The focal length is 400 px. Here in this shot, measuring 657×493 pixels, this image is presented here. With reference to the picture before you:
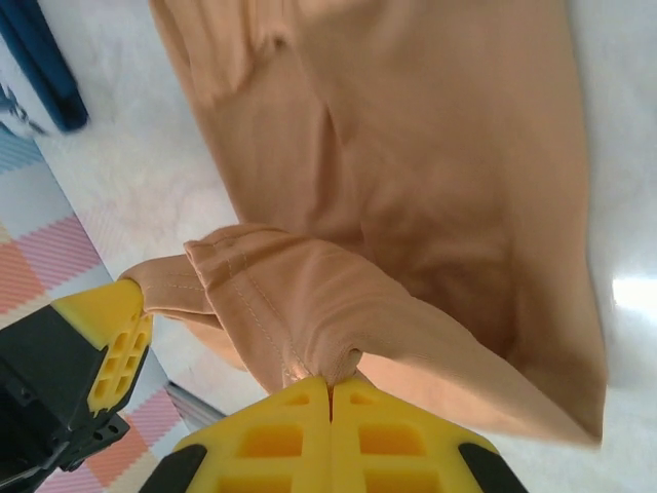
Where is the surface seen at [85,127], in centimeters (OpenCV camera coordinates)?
(-24.0, -12.1, 40.4)

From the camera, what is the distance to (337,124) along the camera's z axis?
0.198 m

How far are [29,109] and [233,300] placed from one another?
37.5cm

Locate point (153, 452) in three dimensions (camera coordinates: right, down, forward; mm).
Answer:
(-311, 373, 730)

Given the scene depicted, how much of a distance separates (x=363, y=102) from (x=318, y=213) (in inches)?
2.81

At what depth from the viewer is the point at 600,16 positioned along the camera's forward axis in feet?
0.403

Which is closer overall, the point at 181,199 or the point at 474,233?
the point at 474,233

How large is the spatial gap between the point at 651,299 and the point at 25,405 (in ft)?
0.886

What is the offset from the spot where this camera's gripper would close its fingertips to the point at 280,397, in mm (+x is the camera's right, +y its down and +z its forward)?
(-10, -5, -13)

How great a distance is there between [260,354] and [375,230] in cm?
9.8

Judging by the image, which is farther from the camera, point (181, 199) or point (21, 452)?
point (181, 199)

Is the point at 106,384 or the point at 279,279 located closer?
the point at 279,279

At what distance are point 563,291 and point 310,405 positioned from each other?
13.7 centimetres

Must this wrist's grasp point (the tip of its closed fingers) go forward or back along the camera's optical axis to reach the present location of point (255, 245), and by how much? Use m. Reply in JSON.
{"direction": "forward", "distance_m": 0.074}

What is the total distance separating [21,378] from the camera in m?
0.184

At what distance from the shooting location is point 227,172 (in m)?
0.271

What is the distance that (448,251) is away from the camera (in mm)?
193

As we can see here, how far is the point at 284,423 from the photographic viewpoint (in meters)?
0.071

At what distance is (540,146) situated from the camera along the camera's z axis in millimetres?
148

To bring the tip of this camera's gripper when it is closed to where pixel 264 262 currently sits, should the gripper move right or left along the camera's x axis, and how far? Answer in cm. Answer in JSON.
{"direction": "left", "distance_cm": 2.5}

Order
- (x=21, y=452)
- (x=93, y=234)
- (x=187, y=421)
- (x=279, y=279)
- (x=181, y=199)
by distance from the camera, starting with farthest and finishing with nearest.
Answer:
(x=187, y=421), (x=93, y=234), (x=181, y=199), (x=21, y=452), (x=279, y=279)

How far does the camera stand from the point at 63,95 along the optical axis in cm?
36.1

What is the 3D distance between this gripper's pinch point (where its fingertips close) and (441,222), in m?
0.120

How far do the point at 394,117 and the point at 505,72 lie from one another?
0.050m

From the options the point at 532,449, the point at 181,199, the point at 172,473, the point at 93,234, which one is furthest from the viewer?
the point at 93,234

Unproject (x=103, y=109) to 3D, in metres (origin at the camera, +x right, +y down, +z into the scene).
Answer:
(-0.198, -0.124, 0.359)

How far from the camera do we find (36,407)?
0.184m
